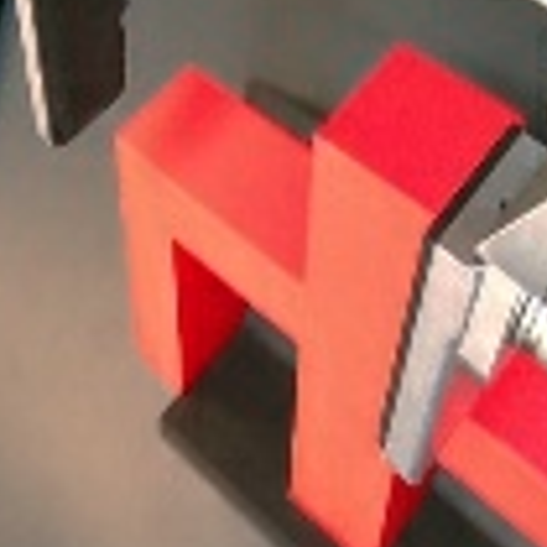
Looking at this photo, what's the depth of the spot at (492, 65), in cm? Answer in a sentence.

Seen from the camera, the spot at (492, 65) lies at a depth of 24.5cm.

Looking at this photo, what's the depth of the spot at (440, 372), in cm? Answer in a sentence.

Seen from the camera, the spot at (440, 372) lies at a depth of 11.6cm.

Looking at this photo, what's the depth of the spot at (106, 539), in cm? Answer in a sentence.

Seen from the camera, the spot at (106, 539) lies at a depth of 30.9cm.

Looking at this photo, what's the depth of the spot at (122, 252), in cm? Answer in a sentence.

Seen from the camera, the spot at (122, 252) lies at a depth of 30.4cm.

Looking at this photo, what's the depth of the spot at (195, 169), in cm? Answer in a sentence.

Seen from the camera, the spot at (195, 169) lies at a depth of 21.0cm.

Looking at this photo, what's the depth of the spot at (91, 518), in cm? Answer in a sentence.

Seen from the camera, the spot at (91, 518) lies at a depth of 31.2cm.

